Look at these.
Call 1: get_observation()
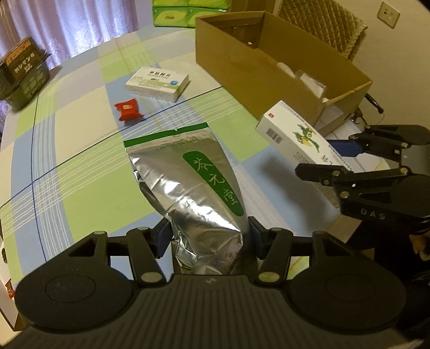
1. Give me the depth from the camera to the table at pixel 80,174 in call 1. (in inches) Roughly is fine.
12
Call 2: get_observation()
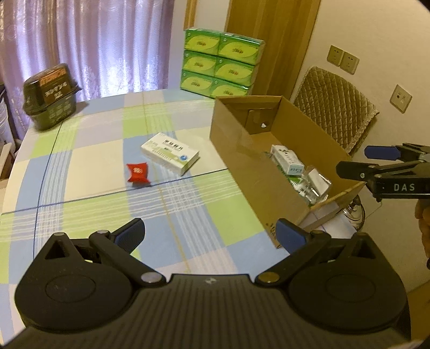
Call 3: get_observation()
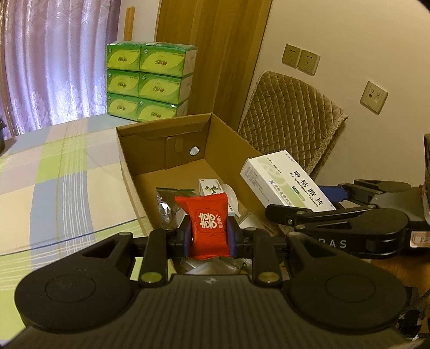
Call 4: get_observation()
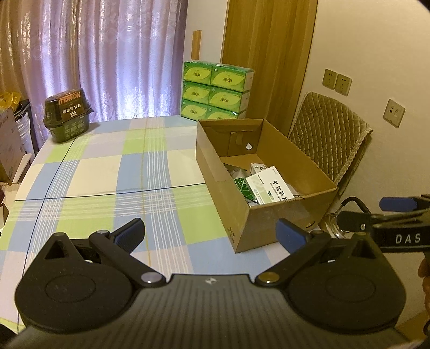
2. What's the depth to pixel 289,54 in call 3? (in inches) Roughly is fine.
27
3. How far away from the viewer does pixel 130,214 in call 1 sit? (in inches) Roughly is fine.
11
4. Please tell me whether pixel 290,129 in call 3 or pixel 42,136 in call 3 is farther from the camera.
pixel 290,129 in call 3
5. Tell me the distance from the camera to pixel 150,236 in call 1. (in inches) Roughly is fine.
4
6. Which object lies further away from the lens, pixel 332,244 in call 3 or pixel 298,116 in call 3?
pixel 298,116 in call 3
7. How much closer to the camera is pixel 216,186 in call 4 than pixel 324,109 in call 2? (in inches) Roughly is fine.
15
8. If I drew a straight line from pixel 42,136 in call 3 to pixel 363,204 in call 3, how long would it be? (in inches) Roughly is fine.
30
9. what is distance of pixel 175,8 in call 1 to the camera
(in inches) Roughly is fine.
19
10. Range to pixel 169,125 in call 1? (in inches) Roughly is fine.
14
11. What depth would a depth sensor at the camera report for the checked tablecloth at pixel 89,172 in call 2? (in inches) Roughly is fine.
16
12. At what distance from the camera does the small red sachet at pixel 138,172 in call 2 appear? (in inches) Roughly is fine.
16
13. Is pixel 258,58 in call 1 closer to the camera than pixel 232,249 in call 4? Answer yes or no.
Yes
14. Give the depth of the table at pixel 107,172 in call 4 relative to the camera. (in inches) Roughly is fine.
20
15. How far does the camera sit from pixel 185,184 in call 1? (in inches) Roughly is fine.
5
